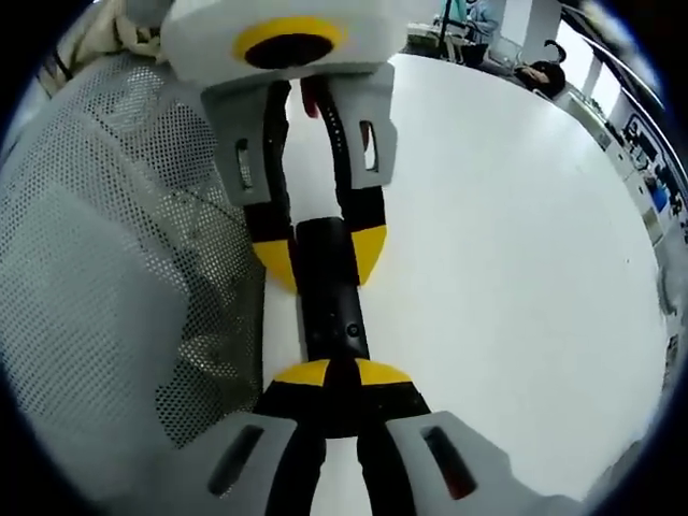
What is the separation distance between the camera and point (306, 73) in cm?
7.2

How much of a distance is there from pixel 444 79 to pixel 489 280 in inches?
18.77

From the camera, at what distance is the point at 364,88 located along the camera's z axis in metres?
0.083

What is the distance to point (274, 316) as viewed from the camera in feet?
0.496

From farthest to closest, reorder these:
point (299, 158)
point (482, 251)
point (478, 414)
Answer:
point (299, 158) > point (482, 251) > point (478, 414)

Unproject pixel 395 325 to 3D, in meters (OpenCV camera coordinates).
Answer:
(0.036, 0.046, 0.147)

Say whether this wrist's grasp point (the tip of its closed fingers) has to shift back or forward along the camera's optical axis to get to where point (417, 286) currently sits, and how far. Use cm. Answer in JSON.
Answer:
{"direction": "forward", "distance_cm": 3.0}

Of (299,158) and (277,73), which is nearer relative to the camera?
(277,73)

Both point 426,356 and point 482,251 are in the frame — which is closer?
point 426,356

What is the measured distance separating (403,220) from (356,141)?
97 mm

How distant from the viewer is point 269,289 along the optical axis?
0.160 meters

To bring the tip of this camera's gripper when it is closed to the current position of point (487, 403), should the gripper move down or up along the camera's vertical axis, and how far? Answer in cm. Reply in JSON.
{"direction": "down", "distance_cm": 5.2}

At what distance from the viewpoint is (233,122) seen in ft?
0.266

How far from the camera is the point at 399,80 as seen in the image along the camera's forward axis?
327 mm

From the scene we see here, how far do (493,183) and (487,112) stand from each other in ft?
0.725

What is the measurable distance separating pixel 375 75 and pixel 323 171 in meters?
0.135

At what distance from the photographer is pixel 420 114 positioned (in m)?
0.262

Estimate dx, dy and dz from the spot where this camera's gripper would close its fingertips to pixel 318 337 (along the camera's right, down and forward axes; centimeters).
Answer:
(-2.6, -0.7, 0.7)

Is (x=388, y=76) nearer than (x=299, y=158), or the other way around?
(x=388, y=76)

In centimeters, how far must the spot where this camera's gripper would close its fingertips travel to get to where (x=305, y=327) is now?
3.9

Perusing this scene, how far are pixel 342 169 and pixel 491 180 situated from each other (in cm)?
19.8

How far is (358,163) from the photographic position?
0.106m

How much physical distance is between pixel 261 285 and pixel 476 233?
18.7 centimetres

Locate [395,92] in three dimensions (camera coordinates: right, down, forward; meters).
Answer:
(0.088, -0.275, 0.295)

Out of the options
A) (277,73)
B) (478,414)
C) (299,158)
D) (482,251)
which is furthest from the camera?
(299,158)

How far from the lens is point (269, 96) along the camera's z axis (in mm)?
78

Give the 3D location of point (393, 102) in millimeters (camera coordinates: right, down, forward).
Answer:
(78, -236, 277)
